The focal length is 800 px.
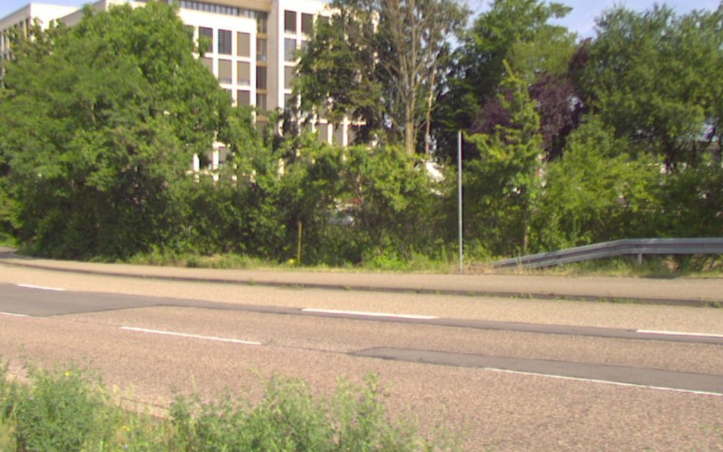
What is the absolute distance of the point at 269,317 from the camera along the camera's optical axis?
514 inches

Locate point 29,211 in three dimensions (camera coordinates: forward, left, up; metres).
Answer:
(46.37, 19.76, 0.86)

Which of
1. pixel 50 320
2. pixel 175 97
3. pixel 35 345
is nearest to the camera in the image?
pixel 35 345

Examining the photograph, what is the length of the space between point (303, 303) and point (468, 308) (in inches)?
136

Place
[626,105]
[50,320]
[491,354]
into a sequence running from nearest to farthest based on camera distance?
[491,354] → [50,320] → [626,105]

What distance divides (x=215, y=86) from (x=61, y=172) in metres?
11.1

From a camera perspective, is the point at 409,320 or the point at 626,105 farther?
the point at 626,105

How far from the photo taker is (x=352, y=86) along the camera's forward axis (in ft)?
153

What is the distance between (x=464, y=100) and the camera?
44077 mm

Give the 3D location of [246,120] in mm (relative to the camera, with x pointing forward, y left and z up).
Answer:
(43406, 6369, 5594)

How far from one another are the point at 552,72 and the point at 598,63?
2288 mm

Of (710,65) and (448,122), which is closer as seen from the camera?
(710,65)

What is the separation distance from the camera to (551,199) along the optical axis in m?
22.8

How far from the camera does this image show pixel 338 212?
27444 mm

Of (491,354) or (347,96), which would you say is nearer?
(491,354)

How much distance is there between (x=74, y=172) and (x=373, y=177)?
732 inches

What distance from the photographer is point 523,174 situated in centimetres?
2240

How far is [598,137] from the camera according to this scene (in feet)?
97.1

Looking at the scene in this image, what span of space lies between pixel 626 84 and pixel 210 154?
2028 centimetres

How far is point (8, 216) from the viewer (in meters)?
47.7

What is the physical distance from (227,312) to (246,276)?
9.84m

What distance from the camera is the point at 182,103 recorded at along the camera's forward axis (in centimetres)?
4056

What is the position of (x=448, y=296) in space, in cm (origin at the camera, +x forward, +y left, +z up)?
(1619, -173, -138)
